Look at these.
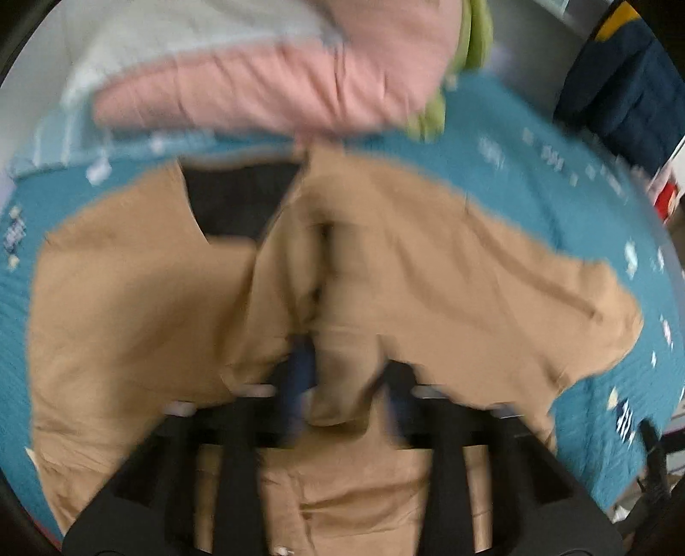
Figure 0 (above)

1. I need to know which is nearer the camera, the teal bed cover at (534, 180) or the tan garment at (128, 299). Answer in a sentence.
The tan garment sits closer.
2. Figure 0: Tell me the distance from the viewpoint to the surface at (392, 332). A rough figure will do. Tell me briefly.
Approximately 7 inches.
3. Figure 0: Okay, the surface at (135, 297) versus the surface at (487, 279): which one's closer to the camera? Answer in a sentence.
It looks like the surface at (135, 297) is nearer.
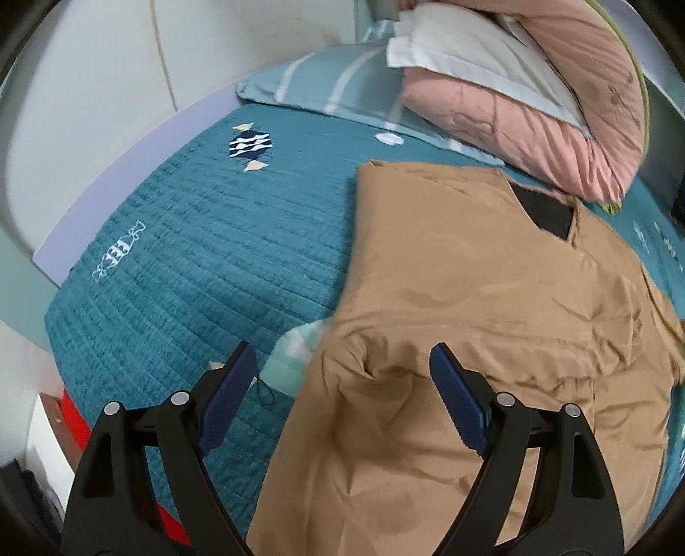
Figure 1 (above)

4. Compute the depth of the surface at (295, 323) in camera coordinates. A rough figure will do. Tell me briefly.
About 8 inches.
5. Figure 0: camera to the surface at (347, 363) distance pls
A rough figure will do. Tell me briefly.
4 inches, roughly.
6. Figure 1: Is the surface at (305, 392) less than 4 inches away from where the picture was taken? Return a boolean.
false
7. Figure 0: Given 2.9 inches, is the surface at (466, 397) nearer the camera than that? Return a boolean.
false
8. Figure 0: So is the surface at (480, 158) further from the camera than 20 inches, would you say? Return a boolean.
false
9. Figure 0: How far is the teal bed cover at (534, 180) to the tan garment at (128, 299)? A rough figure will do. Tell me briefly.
Close to 21 inches.
